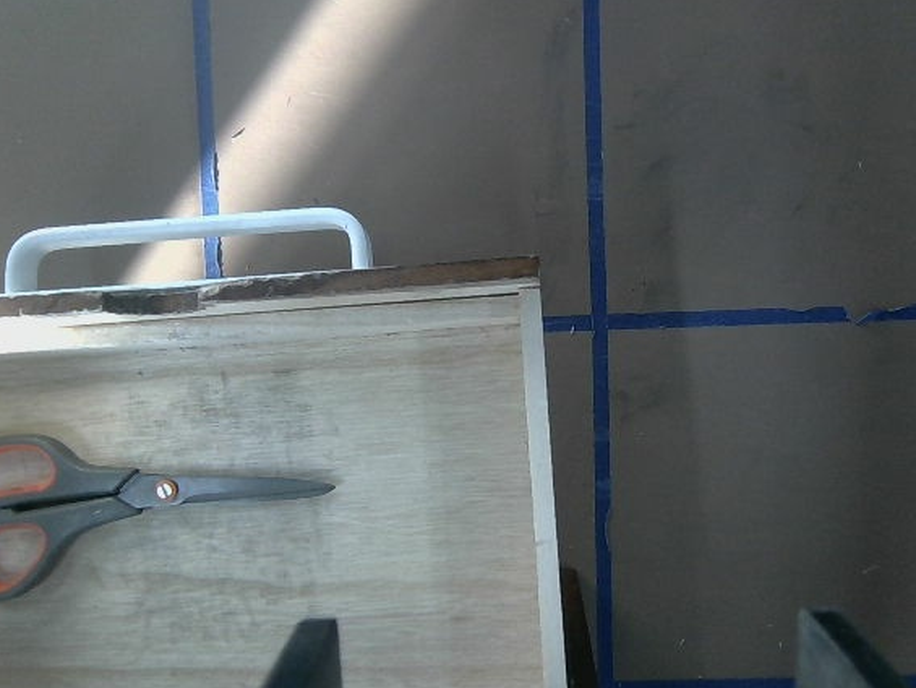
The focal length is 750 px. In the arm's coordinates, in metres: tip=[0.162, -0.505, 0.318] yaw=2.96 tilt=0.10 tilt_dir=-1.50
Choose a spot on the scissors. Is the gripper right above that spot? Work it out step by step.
Scissors: pixel (44, 495)
Spot straight below the gripper: (549, 487)
Offset right in the image ≈ -0.240 m
Offset up in the image ≈ -0.005 m
Image right, in the arm's axes = (cos(yaw), sin(yaw)) = (cos(2.96), sin(2.96)) = (-0.984, 0.181)
Image up, in the arm's axes = (-sin(yaw), cos(yaw)) = (-0.181, -0.984)
Move = offset right × image right + offset up × image up = -0.240 × (-0.984, 0.181) + (-0.005) × (-0.181, -0.984) = (0.237, -0.039) m
Goal = tip + move = (0.162, -0.505) + (0.237, -0.039) = (0.399, -0.544) m
Length of the move = √(0.237² + (-0.039)²) = 0.240 m
Lined up (within 0.02 m)? 0.240 ≥ 0.02, so no
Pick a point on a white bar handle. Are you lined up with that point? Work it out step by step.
White bar handle: pixel (34, 244)
Spot straight below the gripper: (549, 487)
Offset right in the image ≈ -0.228 m
Offset up in the image ≈ 0.112 m
Image right, in the arm's axes = (cos(yaw), sin(yaw)) = (cos(2.96), sin(2.96)) = (-0.984, 0.181)
Image up, in the arm's axes = (-sin(yaw), cos(yaw)) = (-0.181, -0.984)
Move = offset right × image right + offset up × image up = -0.228 × (-0.984, 0.181) + 0.112 × (-0.181, -0.984) = (0.204, -0.151) m
Goal = tip + move = (0.162, -0.505) + (0.204, -0.151) = (0.366, -0.656) m
Length of the move = √(0.204² + (-0.151)²) = 0.254 m
Lined up (within 0.02 m)? 0.254 ≥ 0.02, so no
